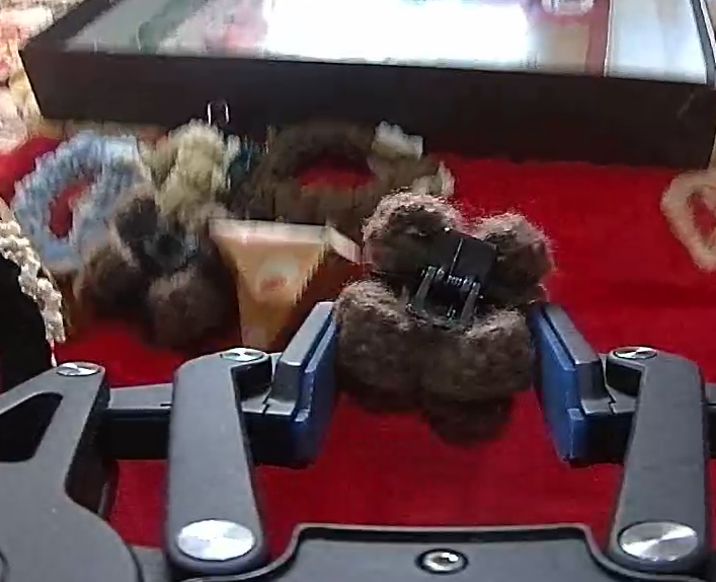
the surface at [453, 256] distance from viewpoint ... 14.0 cm
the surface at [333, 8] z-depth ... 40.3 cm
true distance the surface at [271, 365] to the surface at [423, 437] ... 10.3 cm
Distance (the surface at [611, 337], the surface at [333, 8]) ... 26.9 cm
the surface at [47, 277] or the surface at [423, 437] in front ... The surface at [47, 277]
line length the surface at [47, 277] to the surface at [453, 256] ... 10.0 cm
